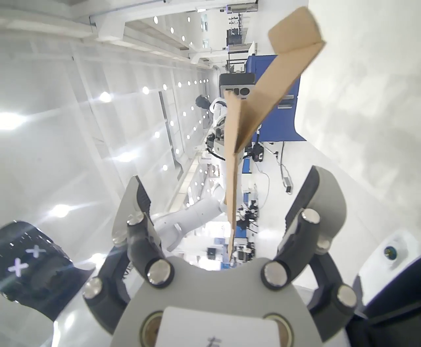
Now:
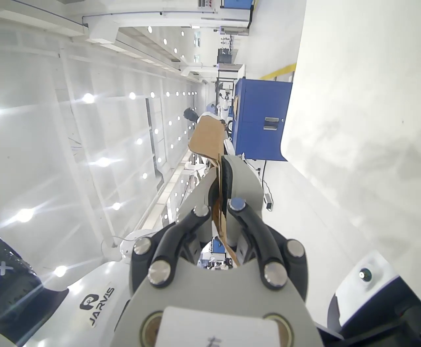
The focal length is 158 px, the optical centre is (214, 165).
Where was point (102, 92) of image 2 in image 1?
[117, 90]
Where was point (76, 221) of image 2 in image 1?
[107, 213]
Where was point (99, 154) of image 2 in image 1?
[121, 149]
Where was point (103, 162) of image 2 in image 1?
[125, 157]
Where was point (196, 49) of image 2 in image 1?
[204, 34]
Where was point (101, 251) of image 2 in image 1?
hidden
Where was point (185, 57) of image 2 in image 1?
[193, 43]
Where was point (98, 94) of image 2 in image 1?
[113, 92]
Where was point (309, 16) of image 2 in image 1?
out of view
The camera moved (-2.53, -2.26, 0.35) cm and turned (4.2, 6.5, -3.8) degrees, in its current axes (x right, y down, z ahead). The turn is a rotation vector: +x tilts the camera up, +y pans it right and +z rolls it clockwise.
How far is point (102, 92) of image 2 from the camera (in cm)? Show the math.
Same point in image 1: (117, 90)
Lens distortion: too large to triangulate
Depth by eye ~ 388.4 cm
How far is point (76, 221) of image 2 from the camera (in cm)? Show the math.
Same point in image 1: (107, 213)
Lens distortion: too large to triangulate
Depth by eye ~ 326.0 cm
